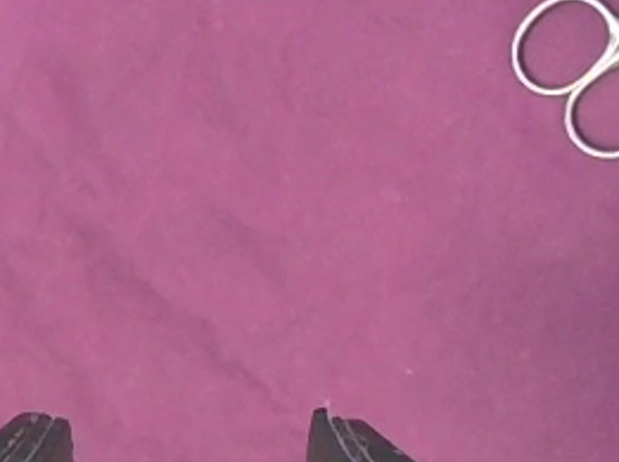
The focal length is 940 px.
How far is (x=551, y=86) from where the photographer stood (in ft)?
0.91

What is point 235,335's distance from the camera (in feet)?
1.09

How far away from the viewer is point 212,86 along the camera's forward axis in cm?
31.8

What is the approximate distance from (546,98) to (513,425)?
0.10 meters

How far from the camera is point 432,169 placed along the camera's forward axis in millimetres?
294

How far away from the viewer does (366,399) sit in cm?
31.8

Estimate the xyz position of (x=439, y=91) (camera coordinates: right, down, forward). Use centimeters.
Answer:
(3.8, -4.1, 28.8)

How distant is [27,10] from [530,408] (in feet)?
0.74

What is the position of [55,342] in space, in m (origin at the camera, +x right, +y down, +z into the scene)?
(-0.103, 0.045, 0.368)

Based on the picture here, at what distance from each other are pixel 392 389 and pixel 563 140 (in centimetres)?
9.6

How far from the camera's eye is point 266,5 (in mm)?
305

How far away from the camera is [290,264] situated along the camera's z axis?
0.32 meters

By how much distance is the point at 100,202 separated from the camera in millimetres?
346

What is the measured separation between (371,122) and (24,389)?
19.0 cm

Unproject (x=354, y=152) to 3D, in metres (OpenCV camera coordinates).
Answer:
(0.013, -0.024, 0.303)

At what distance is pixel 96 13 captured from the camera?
0.33m
